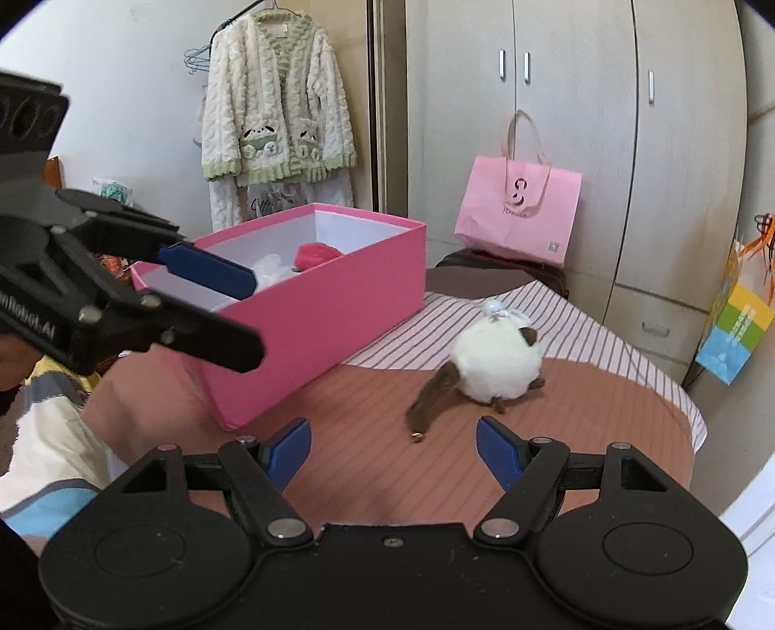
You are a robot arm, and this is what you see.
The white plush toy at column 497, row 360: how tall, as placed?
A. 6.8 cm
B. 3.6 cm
A

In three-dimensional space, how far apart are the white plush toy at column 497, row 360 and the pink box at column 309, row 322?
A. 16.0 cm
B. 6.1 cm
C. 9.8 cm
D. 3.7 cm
A

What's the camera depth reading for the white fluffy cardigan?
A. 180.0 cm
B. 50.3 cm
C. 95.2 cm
C

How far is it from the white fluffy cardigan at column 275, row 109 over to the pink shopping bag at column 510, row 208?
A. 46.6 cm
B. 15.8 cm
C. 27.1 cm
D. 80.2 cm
D

